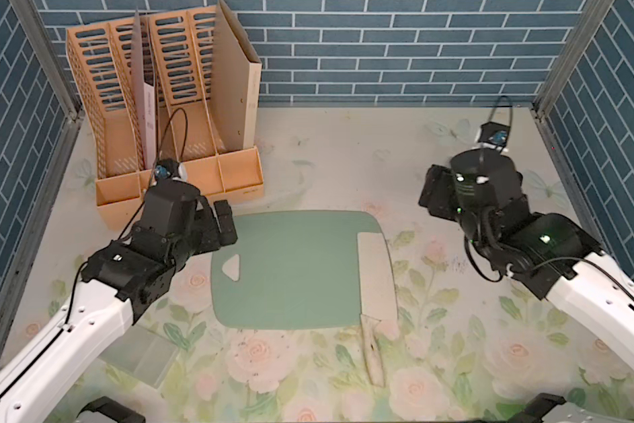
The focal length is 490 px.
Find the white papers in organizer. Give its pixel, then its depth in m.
(145, 94), 0.861 m
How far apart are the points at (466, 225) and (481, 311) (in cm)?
38.7
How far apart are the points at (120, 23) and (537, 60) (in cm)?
94.9
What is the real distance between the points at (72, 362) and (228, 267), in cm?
49.2
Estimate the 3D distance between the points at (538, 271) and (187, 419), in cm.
58.9
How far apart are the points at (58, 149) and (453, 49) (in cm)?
97.2
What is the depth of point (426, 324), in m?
0.892
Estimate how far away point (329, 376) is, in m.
0.834
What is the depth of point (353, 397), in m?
0.819
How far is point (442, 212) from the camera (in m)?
0.694
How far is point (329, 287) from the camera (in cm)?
92.1
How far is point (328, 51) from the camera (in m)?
1.145
